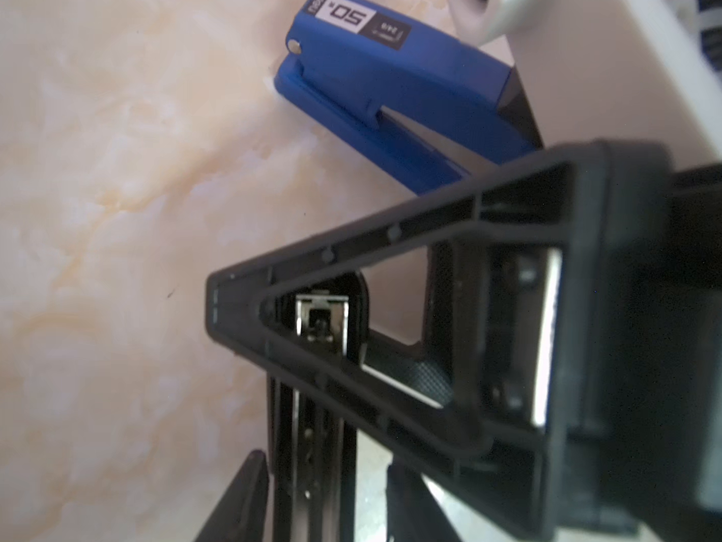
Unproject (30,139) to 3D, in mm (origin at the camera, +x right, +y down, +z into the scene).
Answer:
(-125, -47, 117)

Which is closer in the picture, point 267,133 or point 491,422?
point 491,422

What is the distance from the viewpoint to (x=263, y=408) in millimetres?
129

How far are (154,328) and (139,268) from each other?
0.073ft

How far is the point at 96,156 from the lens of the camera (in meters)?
0.124

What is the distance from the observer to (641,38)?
7.2 centimetres

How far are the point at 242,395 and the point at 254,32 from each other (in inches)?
6.00

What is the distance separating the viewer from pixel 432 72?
12.6cm

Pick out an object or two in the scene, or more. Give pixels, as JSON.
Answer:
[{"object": "black stapler", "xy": [315, 434]}]

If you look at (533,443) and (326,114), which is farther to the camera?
(326,114)

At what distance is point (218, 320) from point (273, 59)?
132mm

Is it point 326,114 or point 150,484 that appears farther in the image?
point 326,114

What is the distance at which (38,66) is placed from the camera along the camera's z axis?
12.2cm

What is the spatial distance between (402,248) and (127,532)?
129mm

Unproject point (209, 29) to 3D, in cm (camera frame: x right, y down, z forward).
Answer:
(-6.9, -10.2, 14.9)

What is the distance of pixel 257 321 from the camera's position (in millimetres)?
76

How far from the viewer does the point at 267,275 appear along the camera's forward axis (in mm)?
75

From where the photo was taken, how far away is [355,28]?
0.129 m
